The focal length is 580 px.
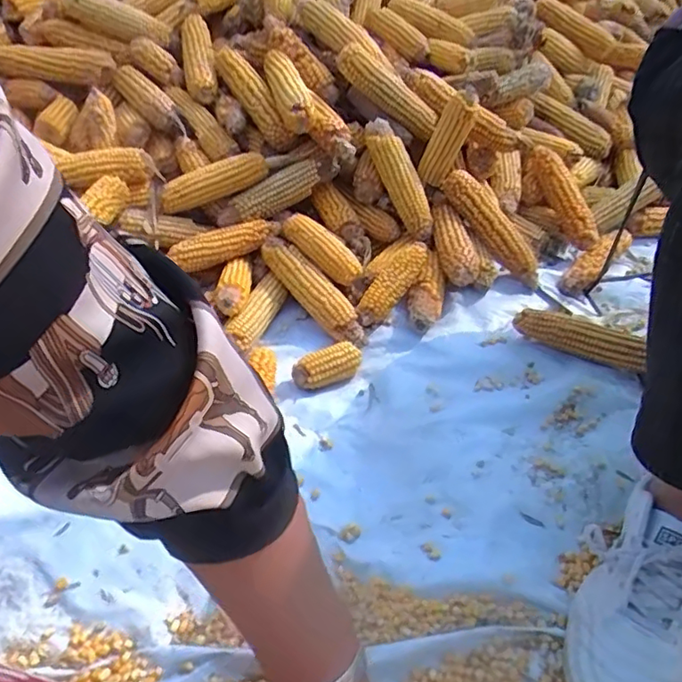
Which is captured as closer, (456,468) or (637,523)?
(637,523)

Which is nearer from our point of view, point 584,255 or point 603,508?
point 603,508

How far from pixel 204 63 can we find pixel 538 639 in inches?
33.92

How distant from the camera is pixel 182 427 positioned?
0.252 metres

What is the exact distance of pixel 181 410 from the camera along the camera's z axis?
0.253m

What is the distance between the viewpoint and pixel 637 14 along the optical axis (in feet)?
4.043

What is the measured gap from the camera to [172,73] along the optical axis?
88.5 cm

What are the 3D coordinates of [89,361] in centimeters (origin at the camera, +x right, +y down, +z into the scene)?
(-10.1, 0.8, 23.2)

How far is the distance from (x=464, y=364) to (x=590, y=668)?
1.274ft

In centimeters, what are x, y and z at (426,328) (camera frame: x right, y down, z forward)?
(11.3, -1.6, 75.8)

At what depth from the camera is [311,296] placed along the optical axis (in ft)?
2.637

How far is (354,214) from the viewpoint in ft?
2.873

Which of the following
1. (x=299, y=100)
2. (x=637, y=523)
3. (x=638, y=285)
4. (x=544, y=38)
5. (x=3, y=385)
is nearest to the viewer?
(x=3, y=385)

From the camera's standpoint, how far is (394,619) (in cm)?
51.8

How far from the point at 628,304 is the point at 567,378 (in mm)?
206

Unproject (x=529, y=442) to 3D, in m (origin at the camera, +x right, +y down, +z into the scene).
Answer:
(0.216, 0.116, 0.663)

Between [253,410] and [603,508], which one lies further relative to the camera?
[603,508]

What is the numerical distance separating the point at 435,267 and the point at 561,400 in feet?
0.812

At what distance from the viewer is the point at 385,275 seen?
2.627 feet

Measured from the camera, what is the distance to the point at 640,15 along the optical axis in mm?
1223

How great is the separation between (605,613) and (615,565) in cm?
3.8

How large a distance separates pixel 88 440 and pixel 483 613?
38.9 centimetres

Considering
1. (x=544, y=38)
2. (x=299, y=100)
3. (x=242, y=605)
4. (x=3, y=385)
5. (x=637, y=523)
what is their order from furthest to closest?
(x=544, y=38) → (x=299, y=100) → (x=637, y=523) → (x=242, y=605) → (x=3, y=385)
